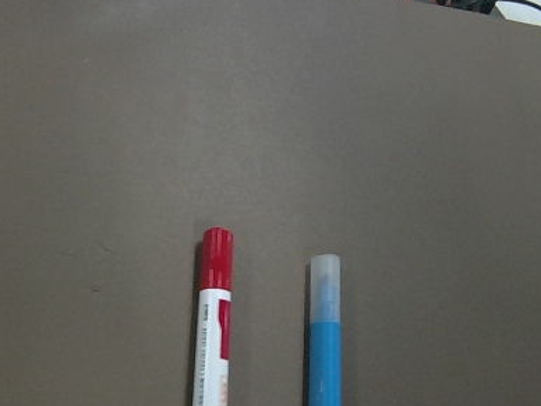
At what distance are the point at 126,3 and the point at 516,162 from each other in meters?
0.262

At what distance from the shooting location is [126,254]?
0.311m

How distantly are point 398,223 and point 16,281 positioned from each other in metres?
0.207

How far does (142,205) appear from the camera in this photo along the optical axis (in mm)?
324

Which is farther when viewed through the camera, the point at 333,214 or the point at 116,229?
the point at 333,214

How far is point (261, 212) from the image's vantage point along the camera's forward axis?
346mm

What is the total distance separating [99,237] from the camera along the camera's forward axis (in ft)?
1.016

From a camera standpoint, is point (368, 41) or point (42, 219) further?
point (368, 41)

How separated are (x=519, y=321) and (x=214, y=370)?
187 mm

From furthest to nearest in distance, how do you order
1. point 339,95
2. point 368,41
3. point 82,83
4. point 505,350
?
point 368,41, point 339,95, point 505,350, point 82,83

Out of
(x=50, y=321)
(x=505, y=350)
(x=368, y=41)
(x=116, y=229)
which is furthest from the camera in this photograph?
(x=368, y=41)

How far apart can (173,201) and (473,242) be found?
17.9cm

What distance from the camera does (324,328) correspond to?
318 mm

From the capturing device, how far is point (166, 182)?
1.095ft

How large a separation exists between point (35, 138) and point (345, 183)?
0.169 metres

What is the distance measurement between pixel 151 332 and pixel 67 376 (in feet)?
0.137

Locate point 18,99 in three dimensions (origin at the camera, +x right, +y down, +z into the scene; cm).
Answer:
(-12.7, -5.2, 32.3)

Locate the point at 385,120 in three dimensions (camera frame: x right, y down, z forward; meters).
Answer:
(0.070, -0.050, 0.400)

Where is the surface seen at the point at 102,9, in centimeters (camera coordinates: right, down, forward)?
(-9.4, -10.9, 36.1)

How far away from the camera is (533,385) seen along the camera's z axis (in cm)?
36.1

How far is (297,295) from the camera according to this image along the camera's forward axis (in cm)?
33.4

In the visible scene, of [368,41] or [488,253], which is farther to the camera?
[368,41]

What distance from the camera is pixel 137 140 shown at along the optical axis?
13.27 inches
